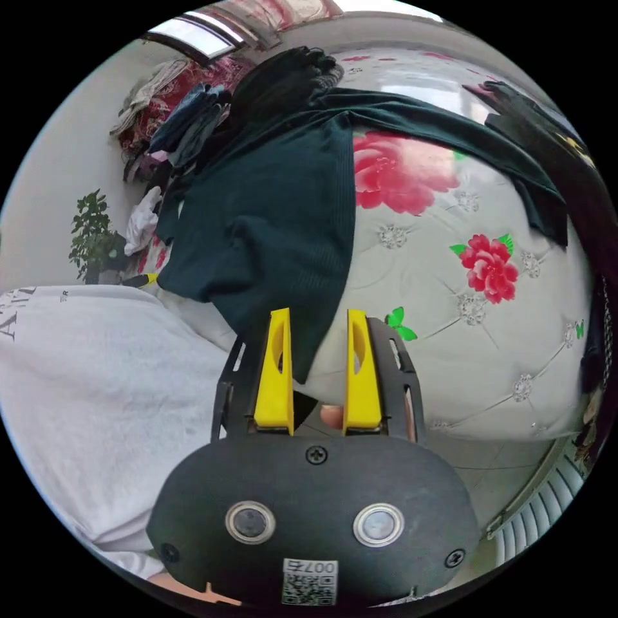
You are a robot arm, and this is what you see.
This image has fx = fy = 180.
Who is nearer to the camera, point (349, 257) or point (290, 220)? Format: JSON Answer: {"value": "point (349, 257)"}
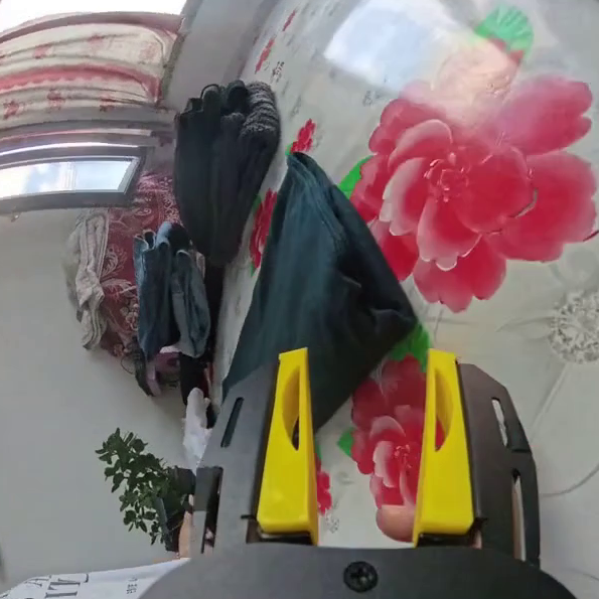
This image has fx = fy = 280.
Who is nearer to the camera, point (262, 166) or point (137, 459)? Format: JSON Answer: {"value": "point (262, 166)"}
